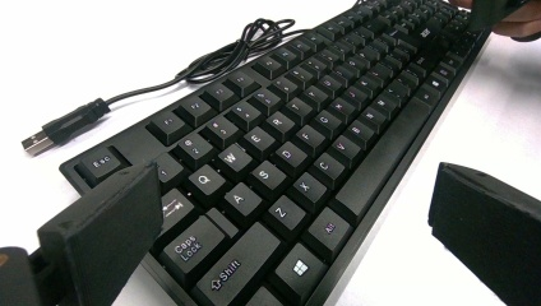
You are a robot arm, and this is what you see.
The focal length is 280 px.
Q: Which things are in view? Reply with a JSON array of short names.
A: ["black keyboard", "USB cable", "white surface", "gripper pads", "part of a hand"]
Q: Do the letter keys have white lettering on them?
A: Yes, they do.
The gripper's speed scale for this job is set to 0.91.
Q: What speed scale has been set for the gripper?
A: The gripper's speed scale is set to 0.91.
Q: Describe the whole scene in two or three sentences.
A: A black wired keyboard lies diagonally across a plain white surface, with its bundled cable and USB plug resting behind it. Dark gripper pads reach in from the left and right edges of the view. Part of a hand shows at the top right corner.
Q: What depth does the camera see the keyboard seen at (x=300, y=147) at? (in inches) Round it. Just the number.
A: 6
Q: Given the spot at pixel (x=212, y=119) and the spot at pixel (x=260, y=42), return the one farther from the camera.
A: spot at pixel (x=260, y=42)
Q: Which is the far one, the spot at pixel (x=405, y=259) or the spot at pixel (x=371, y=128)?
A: spot at pixel (x=371, y=128)
